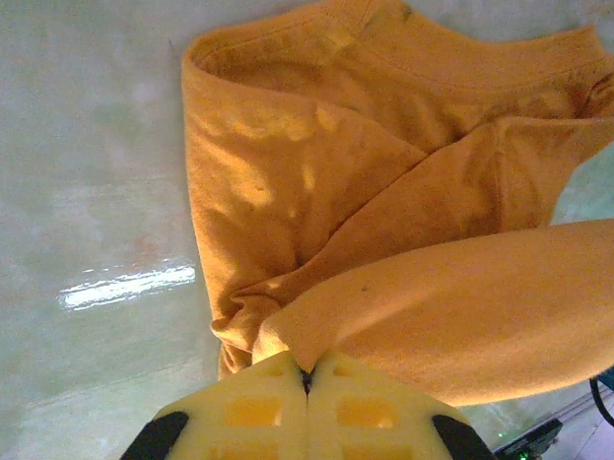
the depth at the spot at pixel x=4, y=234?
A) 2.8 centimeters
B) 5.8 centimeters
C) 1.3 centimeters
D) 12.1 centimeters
D)
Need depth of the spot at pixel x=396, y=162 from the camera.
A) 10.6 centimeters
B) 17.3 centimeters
B)
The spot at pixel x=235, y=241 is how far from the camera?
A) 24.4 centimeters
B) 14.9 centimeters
B)
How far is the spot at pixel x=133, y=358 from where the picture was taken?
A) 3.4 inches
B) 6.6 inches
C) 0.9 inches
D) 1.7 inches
B)
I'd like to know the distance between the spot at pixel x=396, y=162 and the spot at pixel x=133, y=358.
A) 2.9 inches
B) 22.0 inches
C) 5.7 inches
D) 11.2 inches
C)
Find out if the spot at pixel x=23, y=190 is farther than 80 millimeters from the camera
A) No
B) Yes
B)
